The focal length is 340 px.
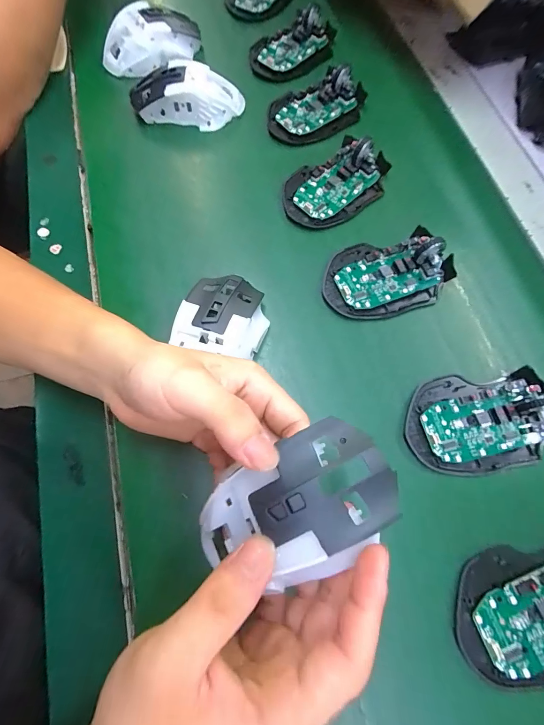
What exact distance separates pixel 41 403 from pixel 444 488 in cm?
30.3

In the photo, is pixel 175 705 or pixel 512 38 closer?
pixel 175 705

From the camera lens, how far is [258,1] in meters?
0.42

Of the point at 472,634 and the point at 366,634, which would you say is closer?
the point at 366,634

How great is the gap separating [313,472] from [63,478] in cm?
19.3

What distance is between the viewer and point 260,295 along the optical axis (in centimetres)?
27.7

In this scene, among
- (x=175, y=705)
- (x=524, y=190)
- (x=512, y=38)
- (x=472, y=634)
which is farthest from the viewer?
(x=512, y=38)

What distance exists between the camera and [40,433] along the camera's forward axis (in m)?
0.25

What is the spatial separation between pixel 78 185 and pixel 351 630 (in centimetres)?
42.1

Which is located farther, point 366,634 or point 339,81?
point 339,81

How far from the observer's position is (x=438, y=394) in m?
0.26

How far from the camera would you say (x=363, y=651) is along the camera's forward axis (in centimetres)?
13.4

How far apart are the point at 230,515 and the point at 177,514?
11.5 centimetres

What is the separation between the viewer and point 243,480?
162 mm

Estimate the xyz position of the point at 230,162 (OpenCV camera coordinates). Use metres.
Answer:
(-0.045, -0.215, 0.364)

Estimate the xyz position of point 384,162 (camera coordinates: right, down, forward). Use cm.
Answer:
(11.1, -19.8, 33.4)

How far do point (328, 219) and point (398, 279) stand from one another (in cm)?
8.8

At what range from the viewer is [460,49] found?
39.2 cm

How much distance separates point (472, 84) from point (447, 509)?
1.434 ft

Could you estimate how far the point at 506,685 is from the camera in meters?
0.20

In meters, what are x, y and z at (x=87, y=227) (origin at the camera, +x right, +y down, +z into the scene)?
(-0.174, -0.127, 0.319)

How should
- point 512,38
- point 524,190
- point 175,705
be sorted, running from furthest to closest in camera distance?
point 512,38 → point 524,190 → point 175,705

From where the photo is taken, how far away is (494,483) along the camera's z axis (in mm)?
241
